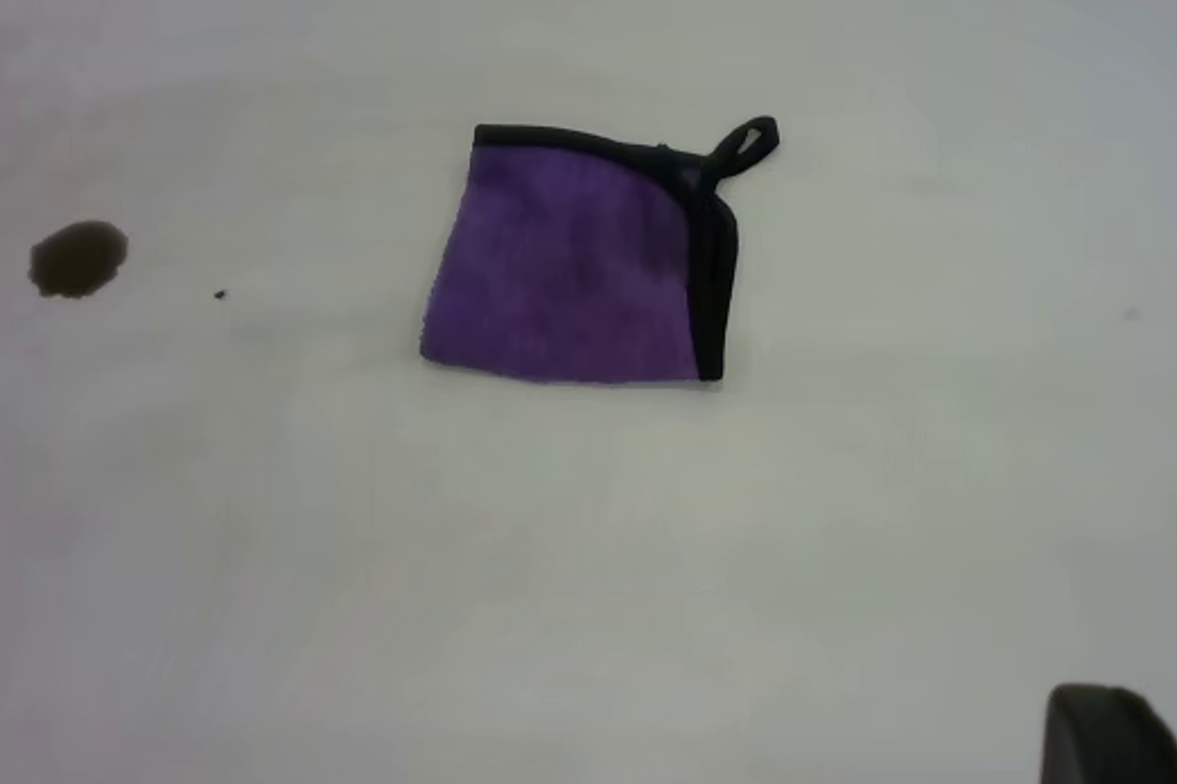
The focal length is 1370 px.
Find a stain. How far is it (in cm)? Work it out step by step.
Position in the image: (77, 260)
Edges: (30, 258), (125, 258)
Size in the image = 125 - 30 = 95 px
Real size ≈ 3.9 cm
Depth = focal length · real size / size in the image = 1370 · 3.9 / 95 = 56.2 cm
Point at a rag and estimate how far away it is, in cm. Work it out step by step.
Position in the image: (579, 269)
Edges: (446, 250), (737, 250)
Size in the image = 737 - 446 = 291 px
Real size ≈ 11.8 cm
Depth = focal length · real size / size in the image = 1370 · 11.8 / 291 = 55.6 cm
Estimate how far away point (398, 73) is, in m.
0.62
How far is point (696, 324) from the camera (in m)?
0.54
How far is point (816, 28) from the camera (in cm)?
64.0
